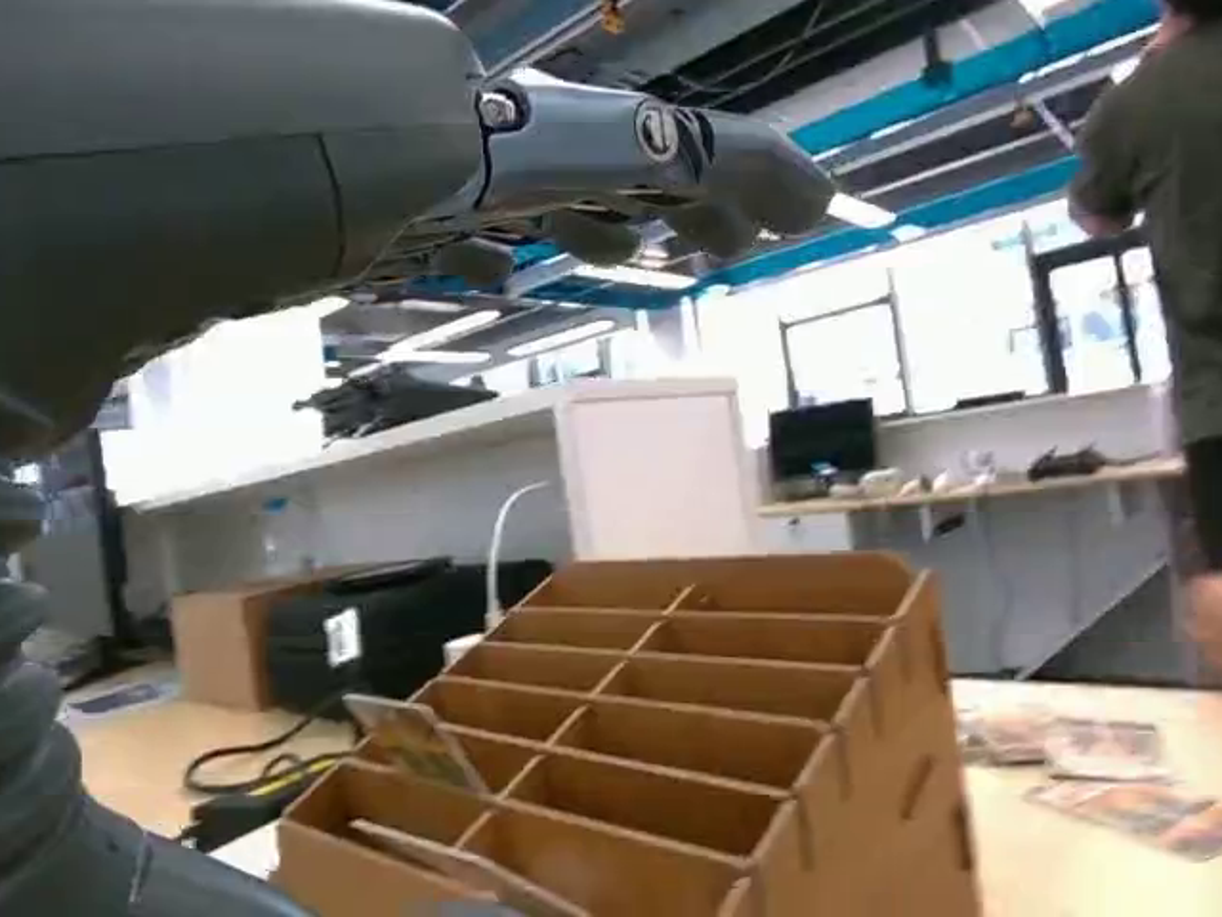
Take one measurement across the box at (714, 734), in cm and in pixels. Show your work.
Real size ≈ 20.2 cm
Edges: (367, 734), (953, 734)
Size in the image = 953 − 367 = 586 px
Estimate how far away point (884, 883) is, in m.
0.229
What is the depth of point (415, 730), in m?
0.286
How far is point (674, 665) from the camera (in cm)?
28.9
